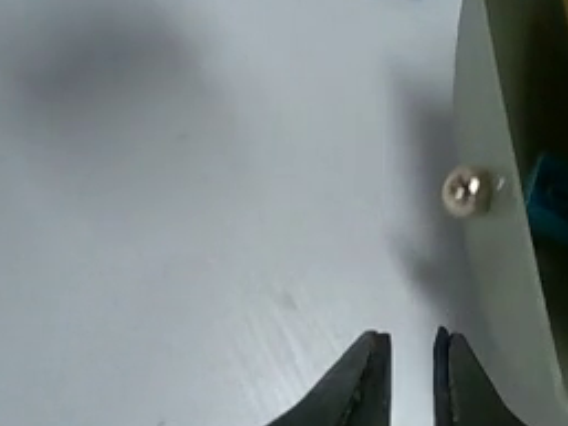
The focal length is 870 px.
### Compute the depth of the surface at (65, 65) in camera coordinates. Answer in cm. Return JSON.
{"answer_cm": 46.5}

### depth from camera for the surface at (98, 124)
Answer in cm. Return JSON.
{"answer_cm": 45.0}

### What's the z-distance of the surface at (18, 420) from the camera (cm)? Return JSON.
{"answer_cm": 37.9}

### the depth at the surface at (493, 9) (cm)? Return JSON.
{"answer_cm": 39.6}

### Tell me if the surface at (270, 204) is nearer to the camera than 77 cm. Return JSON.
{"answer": true}

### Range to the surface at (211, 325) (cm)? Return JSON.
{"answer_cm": 40.3}

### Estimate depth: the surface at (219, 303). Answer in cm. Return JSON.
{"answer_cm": 40.9}

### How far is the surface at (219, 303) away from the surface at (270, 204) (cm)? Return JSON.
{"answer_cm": 5.8}

